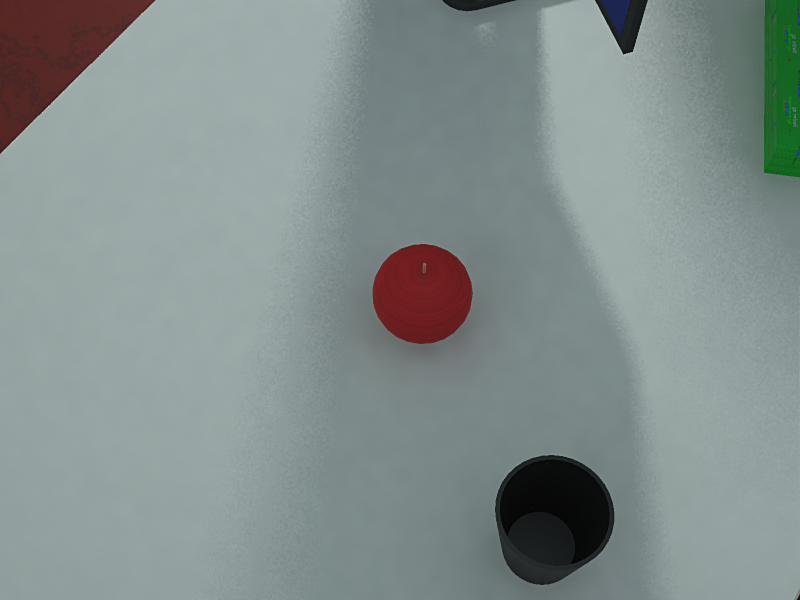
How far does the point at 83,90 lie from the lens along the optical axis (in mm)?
1028

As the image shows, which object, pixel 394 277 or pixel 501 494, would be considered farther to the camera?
pixel 394 277

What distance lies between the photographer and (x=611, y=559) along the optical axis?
850 mm

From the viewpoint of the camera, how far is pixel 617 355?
3.027ft

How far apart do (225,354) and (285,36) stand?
1.000 ft

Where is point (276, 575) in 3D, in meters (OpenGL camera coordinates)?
(-0.085, -0.189, -0.840)

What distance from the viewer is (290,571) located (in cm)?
84.2

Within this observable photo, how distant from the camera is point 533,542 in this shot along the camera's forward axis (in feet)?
2.790

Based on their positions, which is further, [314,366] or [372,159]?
[372,159]

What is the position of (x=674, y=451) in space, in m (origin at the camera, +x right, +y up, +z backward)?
(0.199, -0.110, -0.888)

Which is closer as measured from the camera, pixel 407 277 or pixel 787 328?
pixel 407 277

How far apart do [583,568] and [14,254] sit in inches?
19.37

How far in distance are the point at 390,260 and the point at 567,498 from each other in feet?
0.693

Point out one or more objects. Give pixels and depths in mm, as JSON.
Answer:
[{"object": "cup", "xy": [552, 518], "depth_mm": 859}]

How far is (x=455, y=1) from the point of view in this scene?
1.068m

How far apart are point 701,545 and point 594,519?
0.315 feet

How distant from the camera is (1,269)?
3.109 feet

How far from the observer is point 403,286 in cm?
87.3
